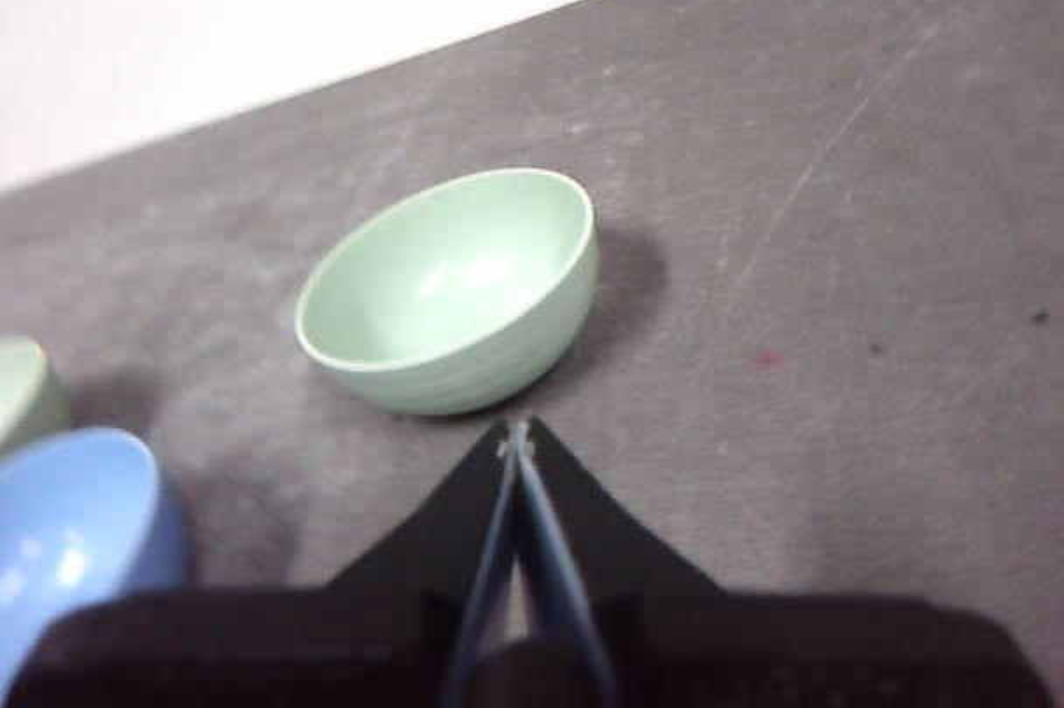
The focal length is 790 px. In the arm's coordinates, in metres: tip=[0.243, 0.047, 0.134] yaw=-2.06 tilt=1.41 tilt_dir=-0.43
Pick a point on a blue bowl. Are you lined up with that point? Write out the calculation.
Blue bowl: pixel (49, 562)
Where the gripper would land if lowered straight down: below the image
Offset right in the image ≈ -0.247 m
Offset up in the image ≈ 0.126 m
Image right, in the arm's axes = (cos(yaw), sin(yaw)) = (cos(-2.06), sin(-2.06)) = (-0.470, -0.883)
Image up, in the arm's axes = (-sin(yaw), cos(yaw)) = (0.883, -0.470)
Move = offset right × image right + offset up × image up = -0.247 × (-0.470, -0.883) + 0.126 × (0.883, -0.470) = (0.227, 0.159) m
Goal = tip + move = (0.243, 0.047) + (0.227, 0.159) = (0.470, 0.206) m
Length of the move = √(0.227² + 0.159²) = 0.277 m
Lined up (within 0.02 m)? 0.277 ≥ 0.02, so no
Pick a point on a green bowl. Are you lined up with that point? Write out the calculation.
Green bowl: pixel (452, 291)
Where the gripper would land if lowered straight down: below the image
Offset right in the image ≈ -0.067 m
Offset up in the image ≈ 0.230 m
Image right, in the arm's axes = (cos(yaw), sin(yaw)) = (cos(-2.06), sin(-2.06)) = (-0.470, -0.883)
Image up, in the arm's axes = (-sin(yaw), cos(yaw)) = (0.883, -0.470)
Move = offset right × image right + offset up × image up = -0.067 × (-0.470, -0.883) + 0.230 × (0.883, -0.470) = (0.235, -0.049) m
Goal = tip + move = (0.243, 0.047) + (0.235, -0.049) = (0.478, -0.002) m
Length of the move = √(0.235² + (-0.049)²) = 0.240 m
Lined up (within 0.02 m)? 0.240 ≥ 0.02, so no
